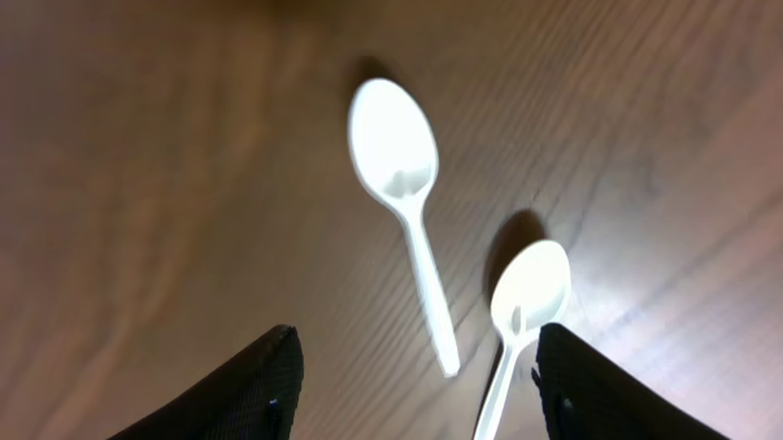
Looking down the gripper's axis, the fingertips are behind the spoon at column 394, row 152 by 12.0cm.
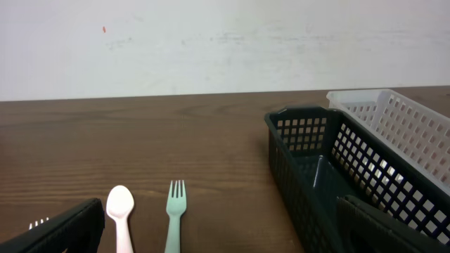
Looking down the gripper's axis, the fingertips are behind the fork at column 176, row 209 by 14.3cm.
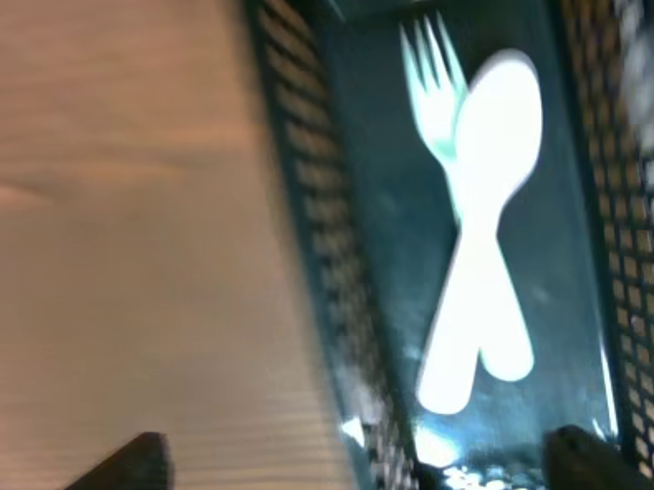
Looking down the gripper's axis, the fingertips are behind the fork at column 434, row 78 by 18.1cm.
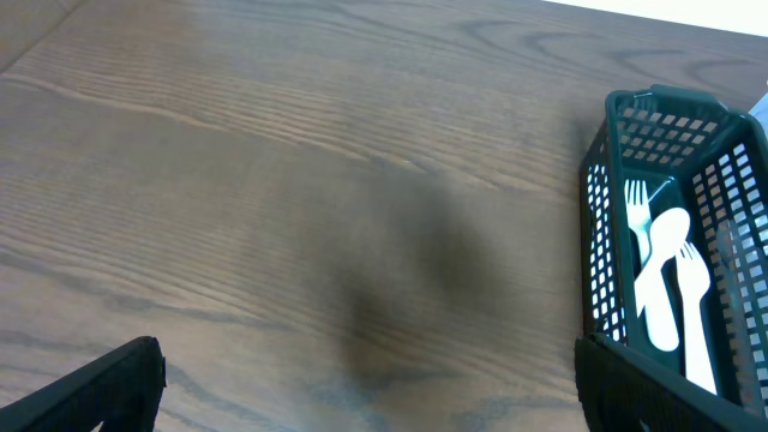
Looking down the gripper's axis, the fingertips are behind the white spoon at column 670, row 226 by 24.2cm.
